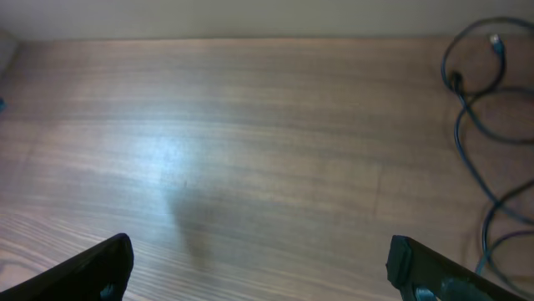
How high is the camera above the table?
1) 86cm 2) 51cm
2

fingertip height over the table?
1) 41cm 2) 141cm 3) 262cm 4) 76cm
1

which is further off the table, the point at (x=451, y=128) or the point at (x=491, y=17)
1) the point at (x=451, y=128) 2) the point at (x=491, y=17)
2

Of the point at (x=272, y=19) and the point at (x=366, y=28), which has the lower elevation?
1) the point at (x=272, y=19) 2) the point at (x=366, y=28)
2

